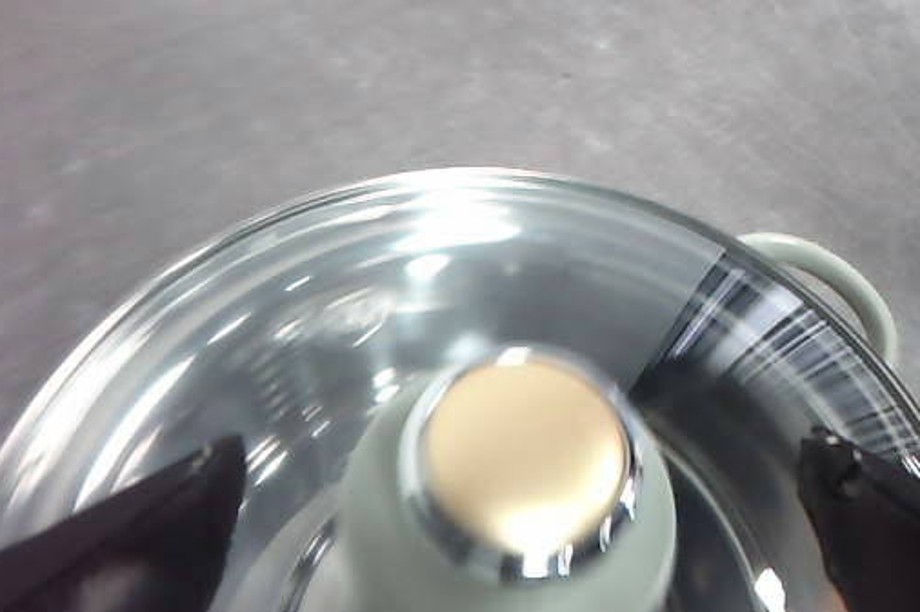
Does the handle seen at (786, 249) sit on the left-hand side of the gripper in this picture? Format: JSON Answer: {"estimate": false}
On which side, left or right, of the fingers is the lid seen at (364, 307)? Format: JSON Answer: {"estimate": "left"}
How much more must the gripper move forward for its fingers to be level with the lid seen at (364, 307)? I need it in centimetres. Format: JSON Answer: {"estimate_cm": 12.9}
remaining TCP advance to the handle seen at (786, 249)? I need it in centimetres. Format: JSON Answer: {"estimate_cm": 16.0}
